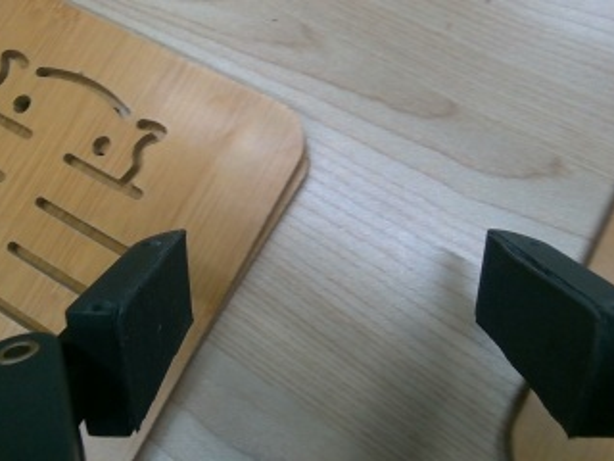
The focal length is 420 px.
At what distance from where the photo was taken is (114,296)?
0.215 ft

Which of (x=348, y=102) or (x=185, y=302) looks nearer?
(x=185, y=302)

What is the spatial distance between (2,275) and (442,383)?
125 millimetres

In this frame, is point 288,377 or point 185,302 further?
point 288,377

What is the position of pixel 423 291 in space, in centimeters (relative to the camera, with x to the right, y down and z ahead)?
(3.2, 1.6, 11.4)

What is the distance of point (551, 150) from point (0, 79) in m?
0.17

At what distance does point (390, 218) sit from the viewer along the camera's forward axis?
0.12 meters

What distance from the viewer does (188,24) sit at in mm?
136

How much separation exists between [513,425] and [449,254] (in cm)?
4.6

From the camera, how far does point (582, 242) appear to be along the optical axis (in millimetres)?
113

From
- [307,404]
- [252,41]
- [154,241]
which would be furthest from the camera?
[252,41]

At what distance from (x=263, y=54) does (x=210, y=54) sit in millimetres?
18

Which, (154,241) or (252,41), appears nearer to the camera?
(154,241)

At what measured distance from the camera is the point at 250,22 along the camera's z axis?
0.13m

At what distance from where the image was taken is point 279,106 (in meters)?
0.12

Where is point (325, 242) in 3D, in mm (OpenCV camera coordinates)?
(5, 4, 119)

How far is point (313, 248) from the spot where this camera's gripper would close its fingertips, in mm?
8

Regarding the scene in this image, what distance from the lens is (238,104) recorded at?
122mm

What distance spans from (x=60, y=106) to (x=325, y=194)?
0.279 ft

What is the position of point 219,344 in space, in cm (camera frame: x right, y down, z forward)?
(-2.4, 3.2, 11.6)

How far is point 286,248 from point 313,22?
2.87 inches

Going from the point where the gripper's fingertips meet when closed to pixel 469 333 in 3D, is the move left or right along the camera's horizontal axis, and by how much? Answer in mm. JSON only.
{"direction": "right", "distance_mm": 36}

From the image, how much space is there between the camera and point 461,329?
0.366 feet

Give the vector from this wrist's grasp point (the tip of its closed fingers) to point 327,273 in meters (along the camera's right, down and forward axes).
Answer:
(-0.001, 0.006, 0.005)

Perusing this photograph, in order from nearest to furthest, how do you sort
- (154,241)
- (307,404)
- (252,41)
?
(154,241)
(307,404)
(252,41)

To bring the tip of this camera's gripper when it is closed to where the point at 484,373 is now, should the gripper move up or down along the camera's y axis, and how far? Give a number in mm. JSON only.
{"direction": "down", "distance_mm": 31}

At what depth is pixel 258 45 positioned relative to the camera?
13.2 cm
